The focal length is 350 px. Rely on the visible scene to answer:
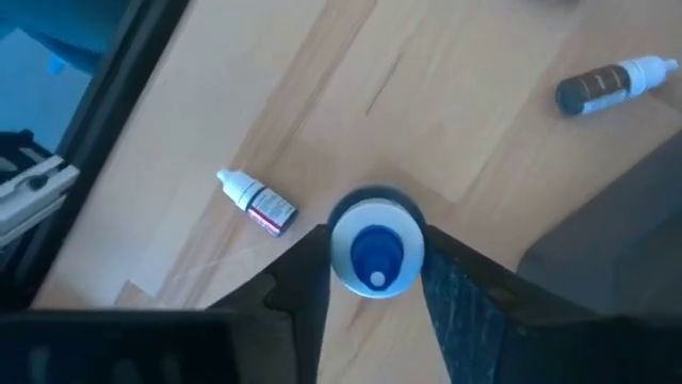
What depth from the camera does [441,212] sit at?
0.612 ft

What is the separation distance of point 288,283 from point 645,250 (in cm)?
19.5

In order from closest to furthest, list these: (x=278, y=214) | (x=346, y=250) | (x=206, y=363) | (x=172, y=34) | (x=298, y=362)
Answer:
(x=206, y=363)
(x=298, y=362)
(x=346, y=250)
(x=278, y=214)
(x=172, y=34)

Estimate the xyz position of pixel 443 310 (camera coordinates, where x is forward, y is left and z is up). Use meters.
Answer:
(0.085, -0.025, -0.029)

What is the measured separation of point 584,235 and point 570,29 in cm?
10.5

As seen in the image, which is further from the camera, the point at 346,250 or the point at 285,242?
the point at 285,242

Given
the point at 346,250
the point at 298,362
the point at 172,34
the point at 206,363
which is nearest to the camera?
the point at 206,363

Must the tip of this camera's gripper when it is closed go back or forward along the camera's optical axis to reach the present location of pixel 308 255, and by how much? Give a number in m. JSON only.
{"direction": "back", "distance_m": 0.024}

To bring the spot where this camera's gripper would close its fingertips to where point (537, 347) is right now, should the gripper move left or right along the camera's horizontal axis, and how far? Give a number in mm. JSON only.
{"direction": "right", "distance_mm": 18}

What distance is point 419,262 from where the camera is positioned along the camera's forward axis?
93 mm

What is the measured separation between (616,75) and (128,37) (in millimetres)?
251

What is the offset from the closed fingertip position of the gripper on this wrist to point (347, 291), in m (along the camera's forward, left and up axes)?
(0.086, 0.006, -0.038)

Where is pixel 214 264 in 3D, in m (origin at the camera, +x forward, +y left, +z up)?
(0.204, 0.074, -0.043)

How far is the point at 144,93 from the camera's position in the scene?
0.666ft

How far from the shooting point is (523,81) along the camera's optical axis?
17.8cm

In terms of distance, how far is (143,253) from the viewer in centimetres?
20.9

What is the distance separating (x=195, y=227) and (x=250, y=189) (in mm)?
50

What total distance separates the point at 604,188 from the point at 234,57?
20.8 cm

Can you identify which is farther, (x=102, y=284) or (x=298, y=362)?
(x=102, y=284)

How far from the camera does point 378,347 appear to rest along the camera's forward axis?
0.19 meters

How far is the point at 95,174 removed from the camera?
20.8cm

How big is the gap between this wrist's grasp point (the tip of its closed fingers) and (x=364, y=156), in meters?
0.09

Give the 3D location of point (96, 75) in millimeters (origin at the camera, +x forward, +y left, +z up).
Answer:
(197, 139, 66)

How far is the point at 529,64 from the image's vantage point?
0.18m

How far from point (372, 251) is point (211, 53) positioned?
0.16m

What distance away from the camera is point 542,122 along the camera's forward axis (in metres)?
0.18

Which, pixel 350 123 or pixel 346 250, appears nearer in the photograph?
pixel 346 250
